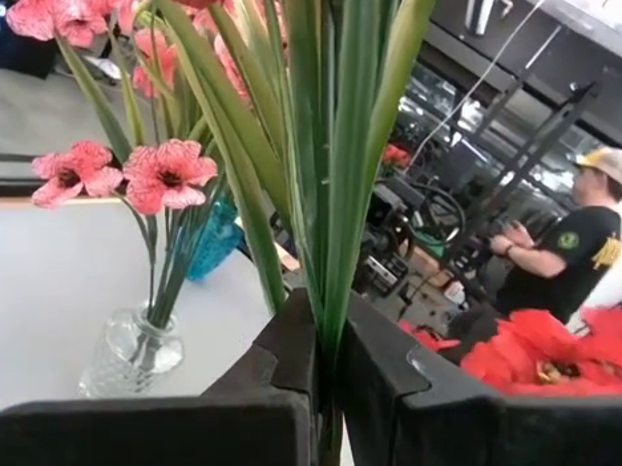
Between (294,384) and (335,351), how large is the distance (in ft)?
0.09

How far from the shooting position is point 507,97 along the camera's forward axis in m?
3.58

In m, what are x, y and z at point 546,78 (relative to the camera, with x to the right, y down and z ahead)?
(1.901, -1.246, 3.583)

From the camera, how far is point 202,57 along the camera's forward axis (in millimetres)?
96

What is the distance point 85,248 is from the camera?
1.802 feet

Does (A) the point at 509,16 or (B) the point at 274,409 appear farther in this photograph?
(A) the point at 509,16

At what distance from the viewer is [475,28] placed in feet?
12.14

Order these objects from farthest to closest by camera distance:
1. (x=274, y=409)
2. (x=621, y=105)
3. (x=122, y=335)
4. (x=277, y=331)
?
(x=621, y=105)
(x=122, y=335)
(x=277, y=331)
(x=274, y=409)

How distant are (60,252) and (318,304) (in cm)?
52.0

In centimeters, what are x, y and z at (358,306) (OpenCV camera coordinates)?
(1.0, 1.6, 9.5)

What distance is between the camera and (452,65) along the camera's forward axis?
3760mm

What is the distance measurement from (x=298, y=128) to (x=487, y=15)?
4.25 meters

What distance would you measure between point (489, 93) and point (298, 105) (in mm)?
4043

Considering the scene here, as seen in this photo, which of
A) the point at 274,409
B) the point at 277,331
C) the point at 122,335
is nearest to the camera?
the point at 274,409

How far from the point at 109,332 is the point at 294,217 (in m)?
0.32

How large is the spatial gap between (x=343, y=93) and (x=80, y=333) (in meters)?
0.45

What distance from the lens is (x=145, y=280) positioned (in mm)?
574

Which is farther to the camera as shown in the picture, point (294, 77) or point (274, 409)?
point (294, 77)

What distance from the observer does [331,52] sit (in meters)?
0.08

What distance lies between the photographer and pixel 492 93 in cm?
366.5

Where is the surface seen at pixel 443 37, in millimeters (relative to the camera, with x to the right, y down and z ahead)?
(1132, -1681, 3775)

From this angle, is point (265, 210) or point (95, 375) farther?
point (95, 375)

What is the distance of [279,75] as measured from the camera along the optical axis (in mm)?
88
